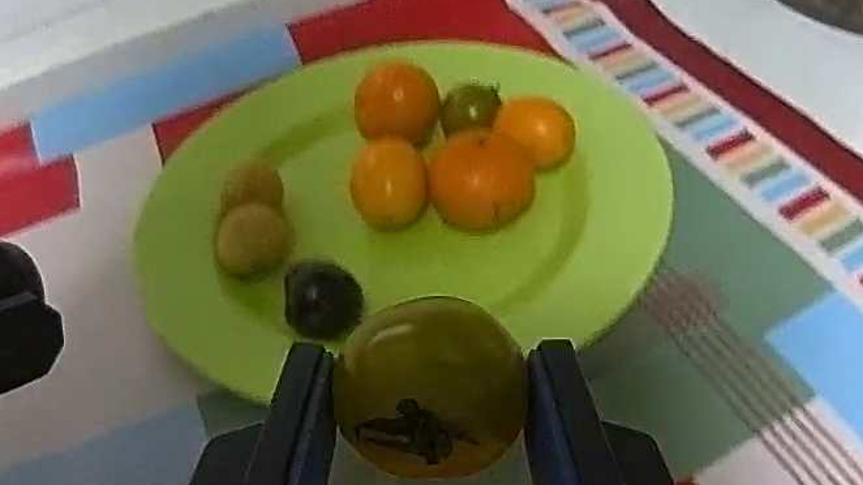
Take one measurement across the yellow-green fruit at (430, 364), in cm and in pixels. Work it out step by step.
Physical size ≈ 2.8 cm
Edges: (430, 297), (430, 480)
Size in pixels = 480 − 297 = 183 px
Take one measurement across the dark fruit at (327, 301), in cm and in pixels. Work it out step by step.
Physical size ≈ 2.8 cm
Edges: (283, 301), (364, 301)
Size in pixels = 364 − 283 = 81 px
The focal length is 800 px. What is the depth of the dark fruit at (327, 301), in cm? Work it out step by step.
Distance from the camera = focal length × physical size ÷ size in pixels = 800 × 2.8 ÷ 81 = 27.7 cm
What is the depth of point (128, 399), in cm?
27.5
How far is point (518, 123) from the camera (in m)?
0.332
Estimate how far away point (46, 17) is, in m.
0.410
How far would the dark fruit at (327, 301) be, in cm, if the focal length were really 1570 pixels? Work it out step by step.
Distance from the camera = focal length × physical size ÷ size in pixels = 1570 × 2.8 ÷ 81 = 54.3 cm
